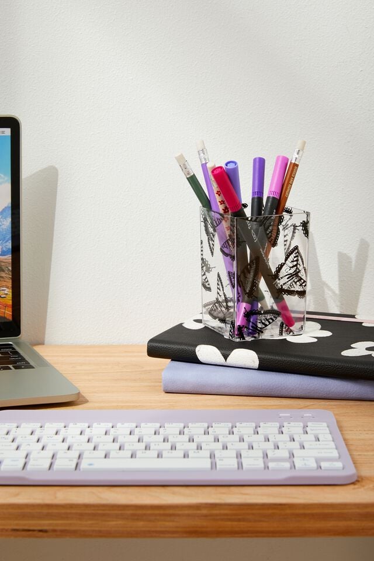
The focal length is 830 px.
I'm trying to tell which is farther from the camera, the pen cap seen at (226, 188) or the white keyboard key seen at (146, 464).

the pen cap

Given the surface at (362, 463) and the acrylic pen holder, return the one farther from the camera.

The acrylic pen holder is further.

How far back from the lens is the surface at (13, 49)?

Its depth is about 81.4 cm.

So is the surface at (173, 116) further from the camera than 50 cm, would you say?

yes

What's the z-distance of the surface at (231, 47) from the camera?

About 80.3 cm.

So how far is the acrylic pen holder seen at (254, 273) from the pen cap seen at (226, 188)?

I get 7.9 cm.

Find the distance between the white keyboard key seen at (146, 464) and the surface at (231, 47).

Roughly 43.7 cm in a straight line.

